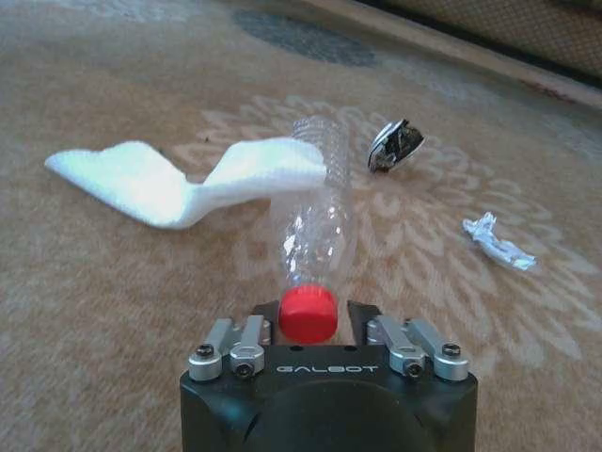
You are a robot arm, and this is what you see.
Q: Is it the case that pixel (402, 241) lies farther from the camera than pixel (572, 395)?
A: Yes
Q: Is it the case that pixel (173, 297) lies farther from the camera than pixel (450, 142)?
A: No
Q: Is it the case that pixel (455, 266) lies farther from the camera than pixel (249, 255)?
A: Yes
